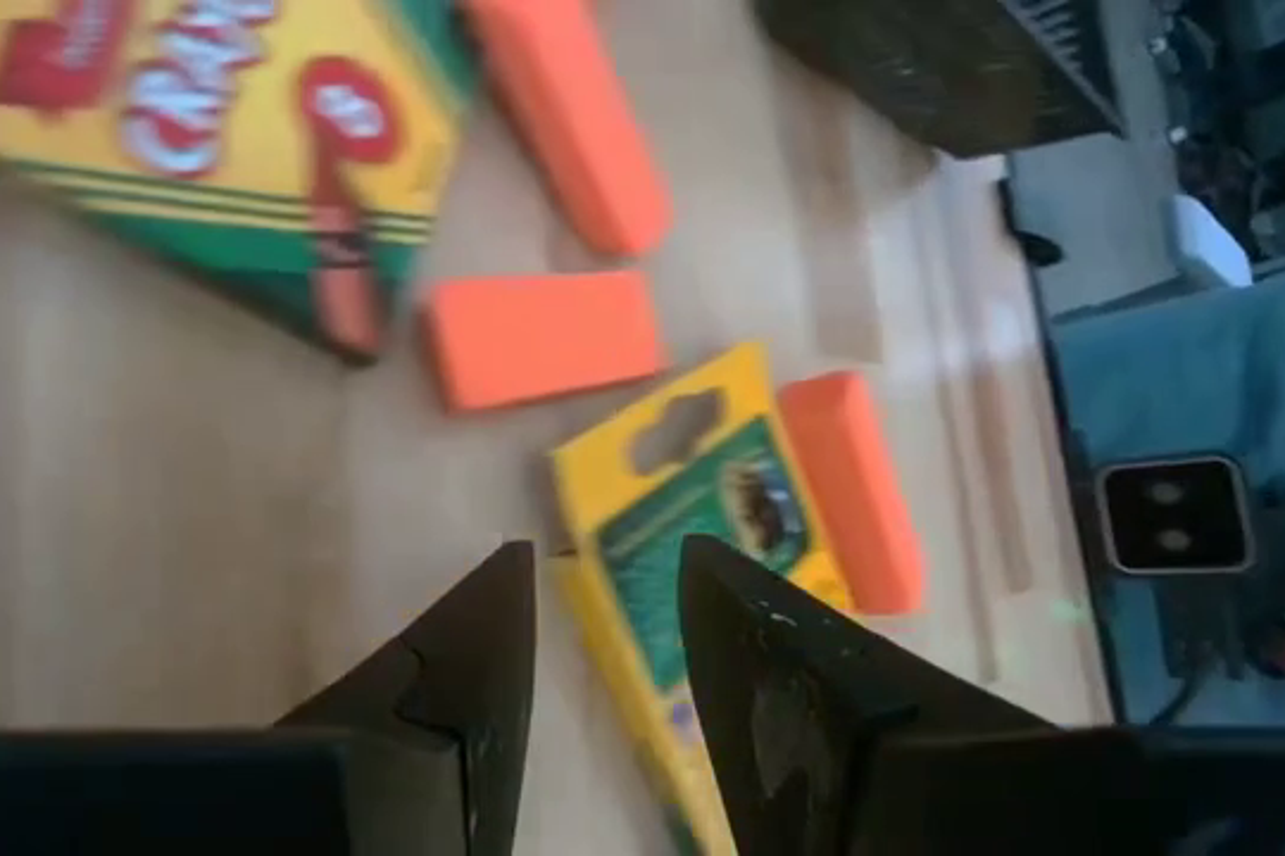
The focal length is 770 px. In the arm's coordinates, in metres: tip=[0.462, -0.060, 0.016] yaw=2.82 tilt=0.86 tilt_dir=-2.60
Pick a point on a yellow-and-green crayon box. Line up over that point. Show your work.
Yellow-and-green crayon box: at (236, 122)
Going straight down, the gripper lands at: (500, 583)
Offset right in the picture ≈ -0.055 m
Offset up in the picture ≈ 0.060 m
Picture right, in the arm's axes = (cos(yaw), sin(yaw)) = (cos(2.82), sin(2.82)) = (-0.949, 0.316)
Picture up, in the arm's axes = (-sin(yaw), cos(yaw)) = (-0.316, -0.949)
Move = offset right × picture right + offset up × picture up = -0.055 × (-0.949, 0.316) + 0.060 × (-0.316, -0.949) = (0.033, -0.074) m
Target = tip + move = (0.462, -0.060) + (0.033, -0.074) = (0.495, -0.134) m
Length of the move = √(0.033² + (-0.074)²) = 0.081 m
Lined up to begin with (within 0.02 m)? 0.081 ≥ 0.02, so no
